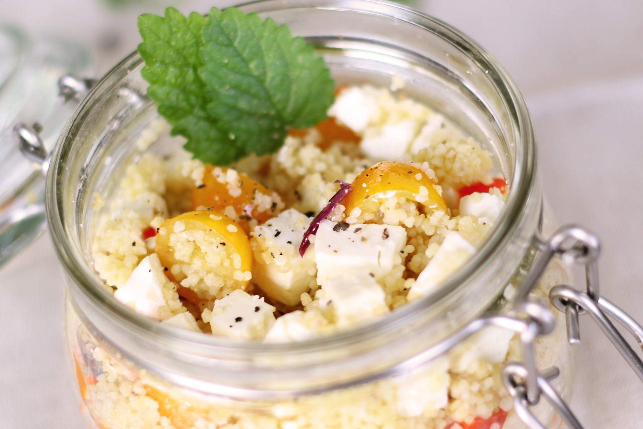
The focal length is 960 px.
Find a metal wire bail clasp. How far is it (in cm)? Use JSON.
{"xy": [34, 131], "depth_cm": 23.5}
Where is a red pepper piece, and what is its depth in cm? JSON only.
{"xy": [483, 187], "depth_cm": 20.1}
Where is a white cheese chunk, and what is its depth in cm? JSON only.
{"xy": [283, 257], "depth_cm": 18.6}
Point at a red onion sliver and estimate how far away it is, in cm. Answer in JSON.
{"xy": [323, 215], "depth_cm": 19.0}
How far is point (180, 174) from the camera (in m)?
0.219
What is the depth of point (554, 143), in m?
0.279
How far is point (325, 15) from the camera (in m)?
0.226
